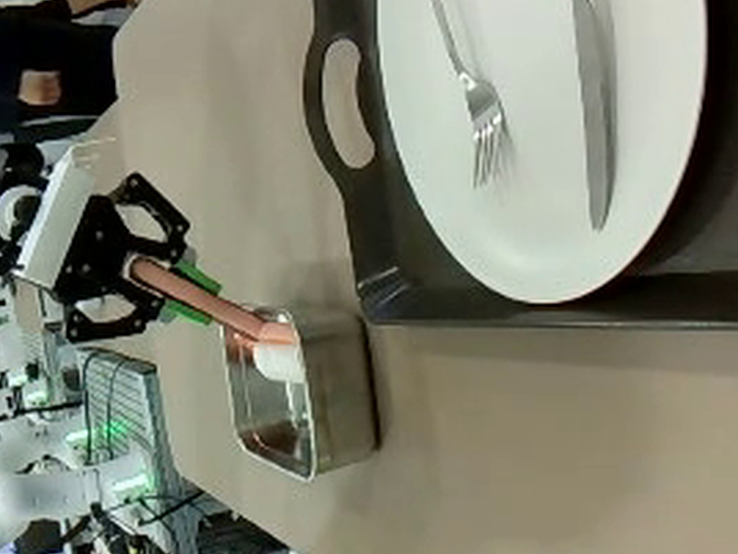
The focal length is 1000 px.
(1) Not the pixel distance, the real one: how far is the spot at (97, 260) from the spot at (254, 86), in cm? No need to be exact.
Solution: Straight line: 24 centimetres.
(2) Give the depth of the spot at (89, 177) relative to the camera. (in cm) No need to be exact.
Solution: Somewhere near 61 centimetres.
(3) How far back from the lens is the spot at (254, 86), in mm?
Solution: Depth: 849 millimetres.
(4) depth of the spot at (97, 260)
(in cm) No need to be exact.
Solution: 68 centimetres from the camera.
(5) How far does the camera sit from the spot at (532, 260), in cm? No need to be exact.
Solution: 49 centimetres or so.
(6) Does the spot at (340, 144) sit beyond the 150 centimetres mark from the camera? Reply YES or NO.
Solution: NO
